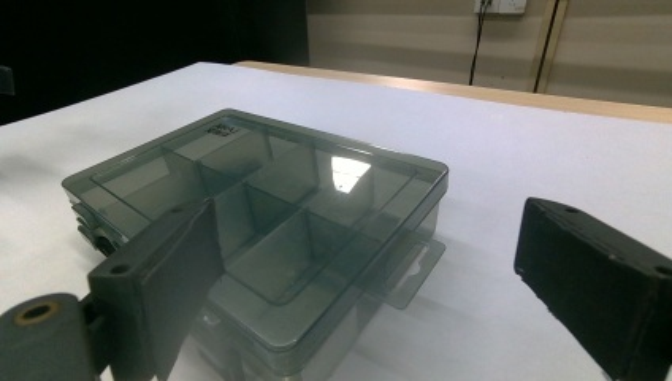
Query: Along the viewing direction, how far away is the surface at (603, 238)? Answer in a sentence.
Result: It's roughly 65 mm from the lens.
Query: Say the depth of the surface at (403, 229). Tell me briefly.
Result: Approximately 160 mm.
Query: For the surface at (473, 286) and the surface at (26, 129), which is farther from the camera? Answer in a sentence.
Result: I think the surface at (26, 129).
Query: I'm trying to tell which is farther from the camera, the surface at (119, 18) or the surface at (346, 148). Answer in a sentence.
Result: The more distant is the surface at (119, 18).
